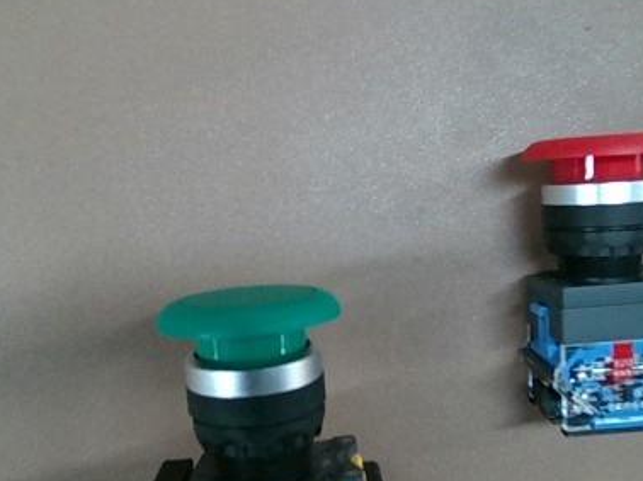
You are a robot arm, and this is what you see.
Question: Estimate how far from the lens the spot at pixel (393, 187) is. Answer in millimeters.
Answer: ~193 mm.

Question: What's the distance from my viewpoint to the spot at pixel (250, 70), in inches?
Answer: ~7.5 in.

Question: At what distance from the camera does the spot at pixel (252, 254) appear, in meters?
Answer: ~0.193 m.

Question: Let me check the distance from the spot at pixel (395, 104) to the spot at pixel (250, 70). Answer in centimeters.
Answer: ~4.3 cm.

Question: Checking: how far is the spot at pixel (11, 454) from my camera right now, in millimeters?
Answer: ~194 mm.

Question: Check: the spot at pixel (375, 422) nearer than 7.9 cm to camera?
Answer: Nope.

